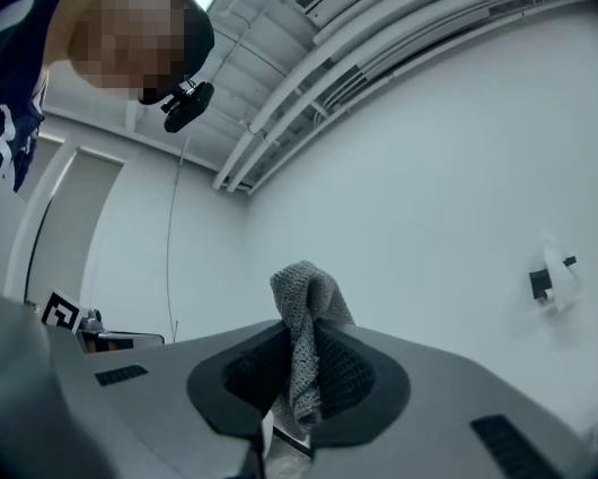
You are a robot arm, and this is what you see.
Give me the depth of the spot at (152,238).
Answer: Approximately 145.3 centimeters.
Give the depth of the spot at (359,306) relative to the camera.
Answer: Approximately 88.2 centimeters.
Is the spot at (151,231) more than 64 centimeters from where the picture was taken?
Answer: Yes.
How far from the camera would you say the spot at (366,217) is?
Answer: Approximately 97.2 centimeters.
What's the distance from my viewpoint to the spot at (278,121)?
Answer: Approximately 133.2 centimeters.
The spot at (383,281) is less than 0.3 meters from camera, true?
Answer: No.
